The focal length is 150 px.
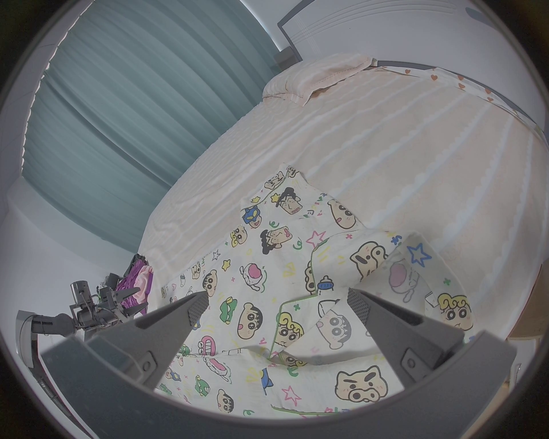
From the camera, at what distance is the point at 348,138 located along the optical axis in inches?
10.42

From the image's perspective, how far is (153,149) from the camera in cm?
112.8

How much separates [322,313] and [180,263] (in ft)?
1.399

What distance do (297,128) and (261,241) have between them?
0.345m

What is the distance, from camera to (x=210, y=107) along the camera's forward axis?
1083 mm

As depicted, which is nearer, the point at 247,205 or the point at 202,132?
the point at 247,205

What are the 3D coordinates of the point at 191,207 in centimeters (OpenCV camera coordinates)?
(-34.4, -5.3, 56.5)

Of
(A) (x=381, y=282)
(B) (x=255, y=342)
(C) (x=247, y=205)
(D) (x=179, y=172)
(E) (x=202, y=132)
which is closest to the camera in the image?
(A) (x=381, y=282)

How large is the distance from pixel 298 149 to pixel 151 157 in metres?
1.618

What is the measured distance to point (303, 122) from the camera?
1.278ft

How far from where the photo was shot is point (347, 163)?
23.8 centimetres

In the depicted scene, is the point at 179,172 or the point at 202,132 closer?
the point at 202,132

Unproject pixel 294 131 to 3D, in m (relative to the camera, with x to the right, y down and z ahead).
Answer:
(0.061, -0.257, 0.388)

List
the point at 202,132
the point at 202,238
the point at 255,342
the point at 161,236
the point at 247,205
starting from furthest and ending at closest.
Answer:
the point at 202,132
the point at 161,236
the point at 202,238
the point at 247,205
the point at 255,342

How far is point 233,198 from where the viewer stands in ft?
1.287

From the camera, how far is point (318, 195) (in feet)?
0.776

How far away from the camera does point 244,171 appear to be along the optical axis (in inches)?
16.53

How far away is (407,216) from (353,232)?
75 mm

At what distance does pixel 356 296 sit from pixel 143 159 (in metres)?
1.867

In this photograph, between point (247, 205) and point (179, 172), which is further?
point (179, 172)

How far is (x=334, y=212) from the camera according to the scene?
19.7 cm

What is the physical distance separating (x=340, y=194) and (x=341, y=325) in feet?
0.595

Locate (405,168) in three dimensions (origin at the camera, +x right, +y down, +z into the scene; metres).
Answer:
(0.199, -0.077, 0.171)
